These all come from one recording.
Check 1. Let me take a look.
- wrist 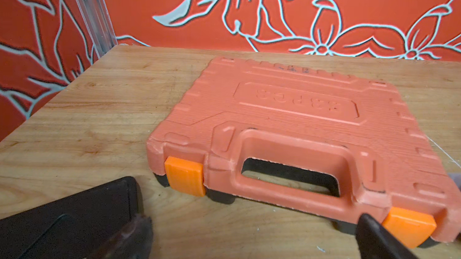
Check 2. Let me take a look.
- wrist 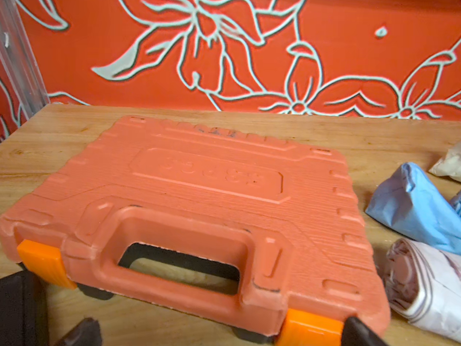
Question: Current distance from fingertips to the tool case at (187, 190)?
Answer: 0.124 metres

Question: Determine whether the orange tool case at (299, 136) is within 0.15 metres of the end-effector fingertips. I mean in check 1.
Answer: yes

